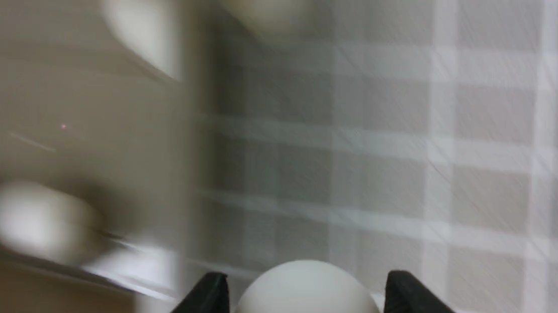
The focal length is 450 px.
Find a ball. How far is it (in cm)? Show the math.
Position in the image: (41, 221)
Opposite edges: (33, 256), (50, 189)
Apparent span = √((50 − 33)² + (256 − 189)²) = 69 px
True span ≈ 4.3 cm
Distance from the camera = focal length × true span / apparent span = 450 × 4.3 / 69 = 28.0 cm
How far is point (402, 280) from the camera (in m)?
0.107
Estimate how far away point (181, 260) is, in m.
0.271
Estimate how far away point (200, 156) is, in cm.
26.3
